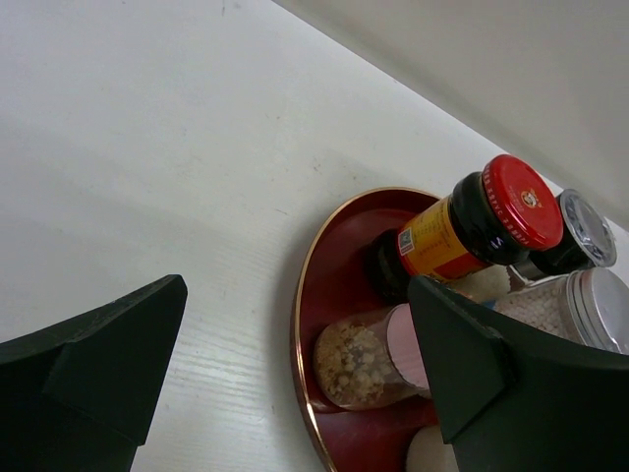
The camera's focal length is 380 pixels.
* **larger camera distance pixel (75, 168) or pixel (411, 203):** pixel (411, 203)
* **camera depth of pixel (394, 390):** 222 mm
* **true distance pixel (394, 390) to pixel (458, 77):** 459 mm
